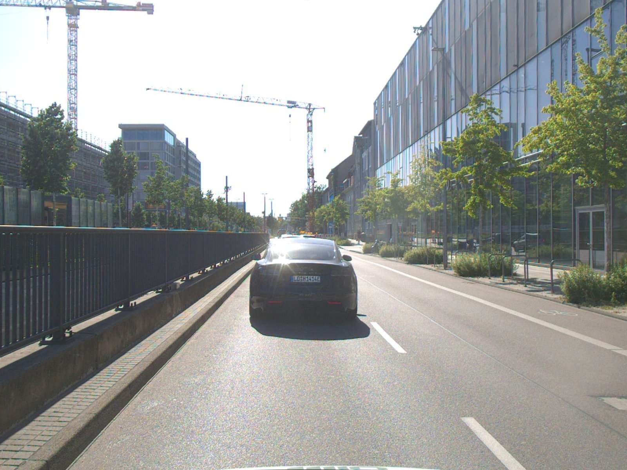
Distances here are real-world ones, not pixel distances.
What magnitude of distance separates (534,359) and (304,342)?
308 cm

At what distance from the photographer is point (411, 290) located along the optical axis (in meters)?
17.7

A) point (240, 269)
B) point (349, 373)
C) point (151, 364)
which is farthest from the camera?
point (240, 269)

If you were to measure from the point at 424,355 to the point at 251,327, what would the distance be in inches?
126

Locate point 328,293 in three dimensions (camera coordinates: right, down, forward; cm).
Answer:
(25, 92, 1042)

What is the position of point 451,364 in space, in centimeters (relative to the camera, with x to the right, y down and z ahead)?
(170, 151, 781)

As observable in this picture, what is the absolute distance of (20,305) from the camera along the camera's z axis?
15.9ft

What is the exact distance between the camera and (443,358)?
321 inches

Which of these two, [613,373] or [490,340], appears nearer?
[613,373]

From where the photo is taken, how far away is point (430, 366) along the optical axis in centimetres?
757

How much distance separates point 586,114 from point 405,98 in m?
46.3

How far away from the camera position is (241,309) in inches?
505

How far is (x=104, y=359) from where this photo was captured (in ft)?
21.0

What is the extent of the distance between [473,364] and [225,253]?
13588mm

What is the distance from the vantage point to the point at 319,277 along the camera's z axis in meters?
10.5

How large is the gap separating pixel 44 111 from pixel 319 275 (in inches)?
706

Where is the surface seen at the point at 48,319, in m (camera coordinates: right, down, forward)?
(-2.28, 0.70, 5.43)

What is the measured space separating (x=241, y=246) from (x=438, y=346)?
64.3 feet

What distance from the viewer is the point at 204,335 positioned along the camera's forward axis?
31.2 ft

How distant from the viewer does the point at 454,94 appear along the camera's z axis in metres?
42.6

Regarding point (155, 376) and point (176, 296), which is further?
point (176, 296)

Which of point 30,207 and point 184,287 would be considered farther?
point 30,207

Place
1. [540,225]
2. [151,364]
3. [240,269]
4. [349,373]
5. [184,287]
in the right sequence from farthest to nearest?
1. [540,225]
2. [240,269]
3. [184,287]
4. [349,373]
5. [151,364]
